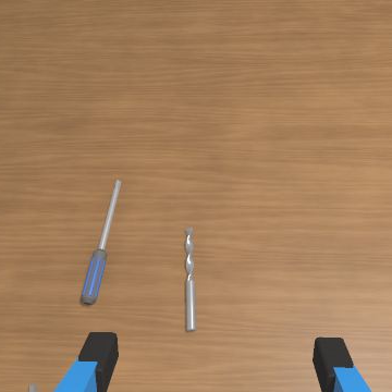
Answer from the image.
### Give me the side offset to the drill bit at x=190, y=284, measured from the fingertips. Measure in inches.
Left 0.9 inches

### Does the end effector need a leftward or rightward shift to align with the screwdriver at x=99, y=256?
Left

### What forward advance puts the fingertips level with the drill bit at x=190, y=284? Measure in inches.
7.3 inches

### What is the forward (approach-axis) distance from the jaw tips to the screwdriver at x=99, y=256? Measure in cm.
20.2 centimetres

